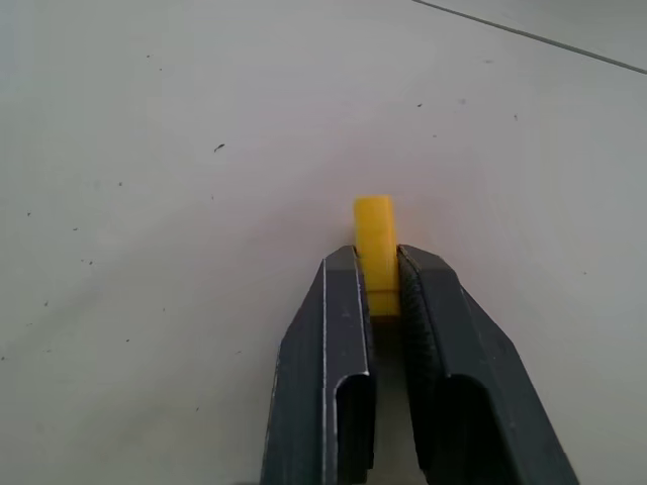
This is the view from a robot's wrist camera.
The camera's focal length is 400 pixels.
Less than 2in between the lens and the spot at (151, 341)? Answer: nope
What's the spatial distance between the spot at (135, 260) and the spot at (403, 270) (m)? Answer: 0.08m
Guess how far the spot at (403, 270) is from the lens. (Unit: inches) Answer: 3in
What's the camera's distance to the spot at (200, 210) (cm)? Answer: 12cm
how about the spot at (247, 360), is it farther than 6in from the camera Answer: nope
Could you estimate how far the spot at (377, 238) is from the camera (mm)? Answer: 95mm
